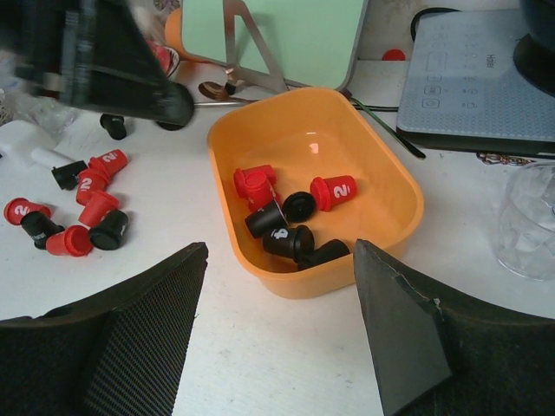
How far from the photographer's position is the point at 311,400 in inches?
10.03

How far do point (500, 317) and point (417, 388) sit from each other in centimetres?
2.8

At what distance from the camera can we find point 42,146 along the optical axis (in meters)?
0.544

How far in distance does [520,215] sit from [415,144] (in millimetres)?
168

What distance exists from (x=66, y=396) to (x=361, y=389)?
0.785 ft

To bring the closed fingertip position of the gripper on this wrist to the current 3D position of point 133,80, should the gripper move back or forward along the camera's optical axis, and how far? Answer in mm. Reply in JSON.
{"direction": "forward", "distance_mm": 47}

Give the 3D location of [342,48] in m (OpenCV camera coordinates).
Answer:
(0.072, -0.188, 0.395)

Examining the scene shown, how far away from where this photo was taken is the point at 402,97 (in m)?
0.389

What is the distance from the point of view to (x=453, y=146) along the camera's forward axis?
359mm

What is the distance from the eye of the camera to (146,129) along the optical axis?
539 millimetres

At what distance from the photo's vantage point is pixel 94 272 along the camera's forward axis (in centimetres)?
37.4

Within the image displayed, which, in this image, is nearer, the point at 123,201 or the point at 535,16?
the point at 535,16

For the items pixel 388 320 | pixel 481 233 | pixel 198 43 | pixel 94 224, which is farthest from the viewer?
pixel 198 43

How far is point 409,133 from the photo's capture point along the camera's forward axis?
14.20 inches

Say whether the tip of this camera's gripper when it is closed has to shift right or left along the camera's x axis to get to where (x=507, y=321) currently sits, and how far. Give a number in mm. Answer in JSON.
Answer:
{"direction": "right", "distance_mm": 46}

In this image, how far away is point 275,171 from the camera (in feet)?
1.363

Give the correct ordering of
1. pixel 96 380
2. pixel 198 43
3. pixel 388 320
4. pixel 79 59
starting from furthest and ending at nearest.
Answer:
pixel 198 43
pixel 79 59
pixel 388 320
pixel 96 380

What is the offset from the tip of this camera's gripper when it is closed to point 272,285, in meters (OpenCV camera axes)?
(0.000, 0.043, 0.126)

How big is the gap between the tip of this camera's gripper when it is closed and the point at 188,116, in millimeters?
132

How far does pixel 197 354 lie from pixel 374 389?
0.148m

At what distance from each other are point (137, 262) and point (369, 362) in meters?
0.258

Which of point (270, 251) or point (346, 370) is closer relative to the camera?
point (346, 370)

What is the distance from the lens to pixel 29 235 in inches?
15.55

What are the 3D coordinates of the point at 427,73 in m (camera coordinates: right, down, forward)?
(0.179, -0.166, 0.409)

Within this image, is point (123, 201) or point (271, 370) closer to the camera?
point (271, 370)

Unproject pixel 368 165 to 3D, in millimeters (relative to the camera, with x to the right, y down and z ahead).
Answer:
(93, -48, 359)
